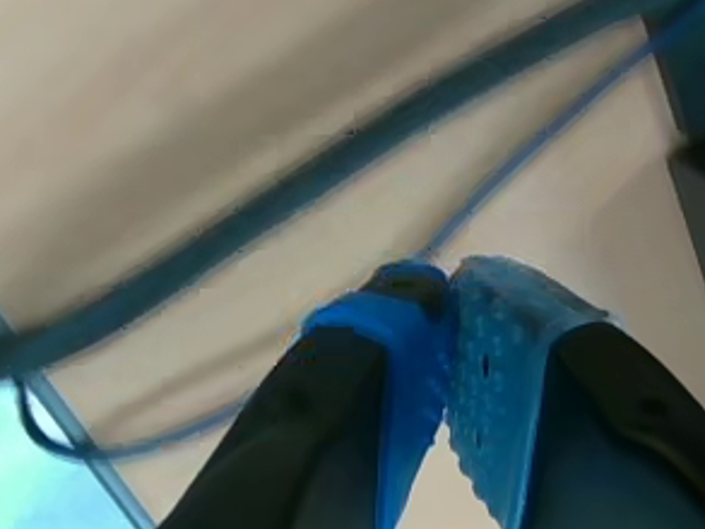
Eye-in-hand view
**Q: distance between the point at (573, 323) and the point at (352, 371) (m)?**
Around 0.026 meters.

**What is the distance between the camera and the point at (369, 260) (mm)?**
About 339 millimeters from the camera.

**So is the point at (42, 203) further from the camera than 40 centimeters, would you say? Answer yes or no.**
No

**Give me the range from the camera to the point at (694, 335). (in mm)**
It's 375 millimeters away.

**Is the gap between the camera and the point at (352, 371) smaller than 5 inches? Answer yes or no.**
Yes

